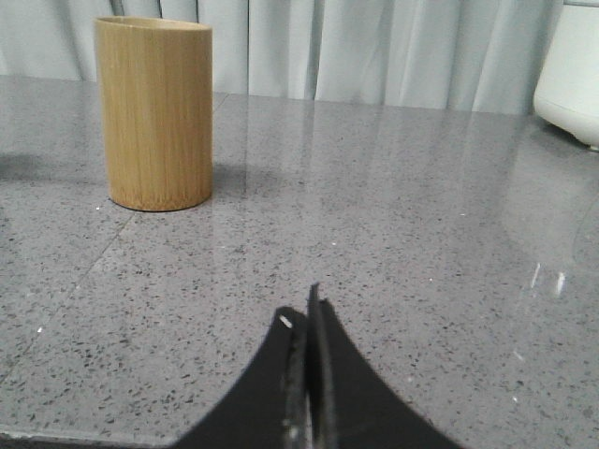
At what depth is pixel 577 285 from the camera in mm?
297

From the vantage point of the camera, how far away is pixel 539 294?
0.286 metres

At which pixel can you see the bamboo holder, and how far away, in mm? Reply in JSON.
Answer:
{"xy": [154, 112], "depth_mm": 316}

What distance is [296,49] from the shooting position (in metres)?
0.718

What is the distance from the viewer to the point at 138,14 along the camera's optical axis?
0.696 metres

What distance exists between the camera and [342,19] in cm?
69.0

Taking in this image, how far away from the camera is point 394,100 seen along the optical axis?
74.3 cm

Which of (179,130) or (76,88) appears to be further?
(76,88)

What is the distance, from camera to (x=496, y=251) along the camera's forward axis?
0.332 metres

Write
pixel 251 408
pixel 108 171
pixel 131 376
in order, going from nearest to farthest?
pixel 251 408, pixel 131 376, pixel 108 171

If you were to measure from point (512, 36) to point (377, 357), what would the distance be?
2.072 feet

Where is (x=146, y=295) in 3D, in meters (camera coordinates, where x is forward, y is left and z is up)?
(0.258, 0.084, -0.045)

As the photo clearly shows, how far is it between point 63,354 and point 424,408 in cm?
16.4

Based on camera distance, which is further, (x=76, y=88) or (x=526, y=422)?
(x=76, y=88)

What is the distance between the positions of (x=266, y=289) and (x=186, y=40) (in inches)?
6.77

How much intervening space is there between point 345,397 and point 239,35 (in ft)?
2.326

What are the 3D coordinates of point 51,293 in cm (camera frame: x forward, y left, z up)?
(25.4, 13.3, -4.3)

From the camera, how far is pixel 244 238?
1.061 ft
